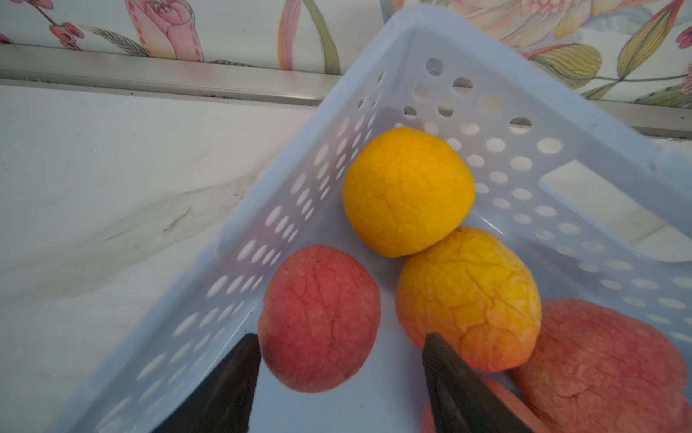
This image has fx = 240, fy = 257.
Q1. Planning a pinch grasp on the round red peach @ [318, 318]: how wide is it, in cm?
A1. 4.9 cm

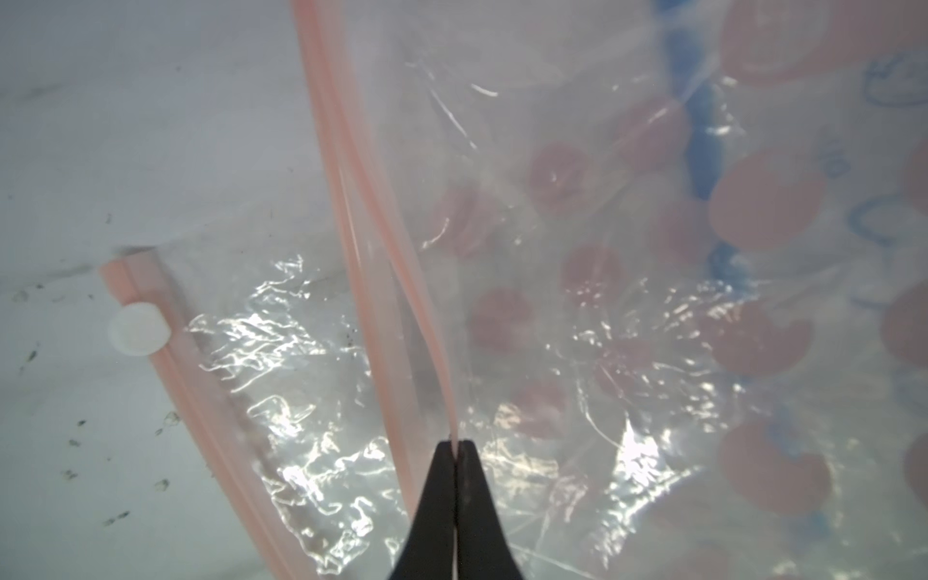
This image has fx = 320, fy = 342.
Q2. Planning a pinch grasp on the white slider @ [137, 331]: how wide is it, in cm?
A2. 1.8 cm

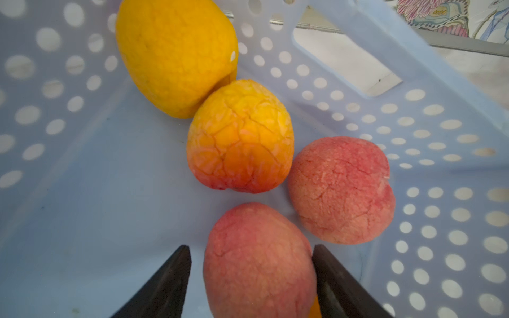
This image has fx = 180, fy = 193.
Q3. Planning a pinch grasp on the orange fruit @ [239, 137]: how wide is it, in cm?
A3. 5.4 cm

